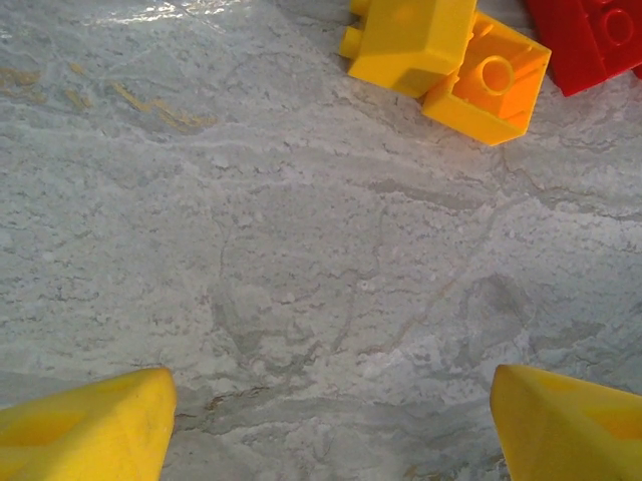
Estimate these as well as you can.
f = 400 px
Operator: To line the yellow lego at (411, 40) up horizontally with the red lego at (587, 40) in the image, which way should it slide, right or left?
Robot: right
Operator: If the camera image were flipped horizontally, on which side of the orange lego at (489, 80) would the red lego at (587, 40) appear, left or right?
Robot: left
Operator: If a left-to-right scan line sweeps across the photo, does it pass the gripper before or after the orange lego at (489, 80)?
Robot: before
